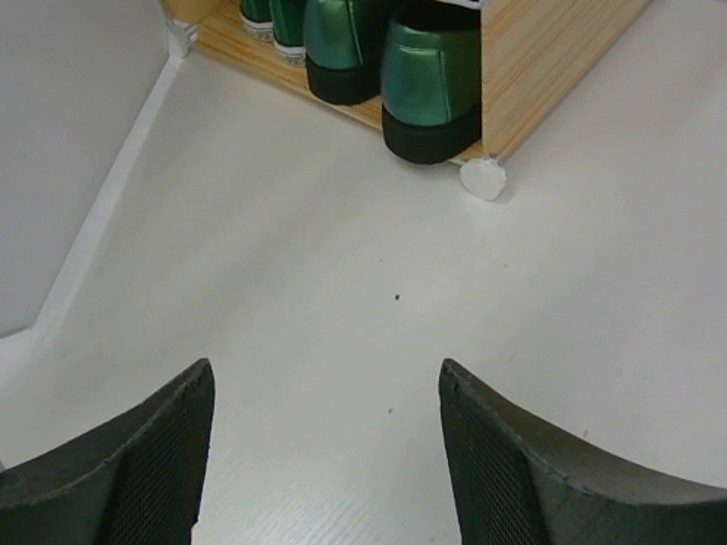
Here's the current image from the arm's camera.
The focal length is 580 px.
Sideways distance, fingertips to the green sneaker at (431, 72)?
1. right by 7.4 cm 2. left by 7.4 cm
1.
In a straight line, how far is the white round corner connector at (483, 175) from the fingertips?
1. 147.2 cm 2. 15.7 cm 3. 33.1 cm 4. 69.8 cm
3.
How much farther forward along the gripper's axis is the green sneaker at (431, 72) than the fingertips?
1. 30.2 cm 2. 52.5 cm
1.
